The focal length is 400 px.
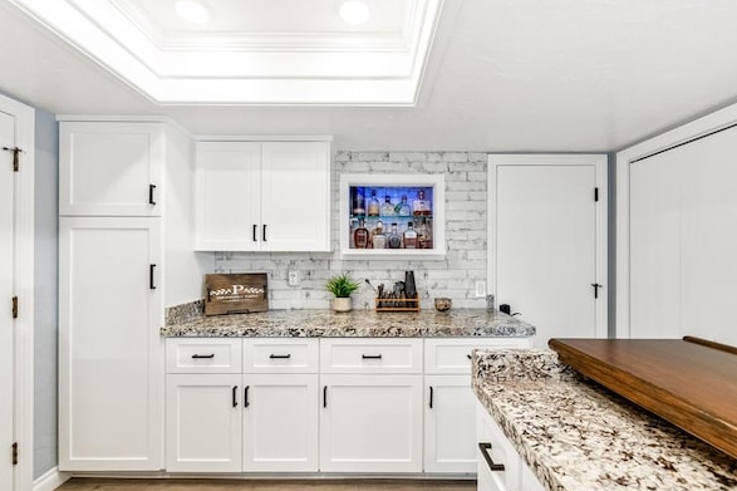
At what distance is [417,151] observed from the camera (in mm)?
3034

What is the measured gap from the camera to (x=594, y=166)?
3042 millimetres

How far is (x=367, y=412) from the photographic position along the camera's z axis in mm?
2341

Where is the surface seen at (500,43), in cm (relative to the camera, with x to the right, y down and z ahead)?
(49, -76, 149)

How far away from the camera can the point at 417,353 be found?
2349mm

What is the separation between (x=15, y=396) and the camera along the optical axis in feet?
6.85

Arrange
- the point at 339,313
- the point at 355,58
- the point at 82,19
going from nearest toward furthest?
the point at 82,19 → the point at 355,58 → the point at 339,313

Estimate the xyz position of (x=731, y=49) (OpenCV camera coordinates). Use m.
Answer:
(1.39, -0.75, 1.52)

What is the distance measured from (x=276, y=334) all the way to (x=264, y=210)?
87cm

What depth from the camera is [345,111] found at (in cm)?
220

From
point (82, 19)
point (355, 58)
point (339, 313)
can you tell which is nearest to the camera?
point (82, 19)

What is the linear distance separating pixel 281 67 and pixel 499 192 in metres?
1.82

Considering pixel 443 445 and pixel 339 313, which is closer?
pixel 443 445

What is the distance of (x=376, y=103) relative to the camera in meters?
2.11

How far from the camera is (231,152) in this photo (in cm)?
273

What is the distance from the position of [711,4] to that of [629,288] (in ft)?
6.85

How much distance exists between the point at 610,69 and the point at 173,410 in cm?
284

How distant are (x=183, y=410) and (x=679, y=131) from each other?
3.36m

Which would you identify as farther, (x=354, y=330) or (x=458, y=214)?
(x=458, y=214)

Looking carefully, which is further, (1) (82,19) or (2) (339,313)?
(2) (339,313)

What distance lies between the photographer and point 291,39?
80.0 inches

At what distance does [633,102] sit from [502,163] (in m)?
1.07

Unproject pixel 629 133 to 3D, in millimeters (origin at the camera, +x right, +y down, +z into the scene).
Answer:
(1690, -722, 2557)
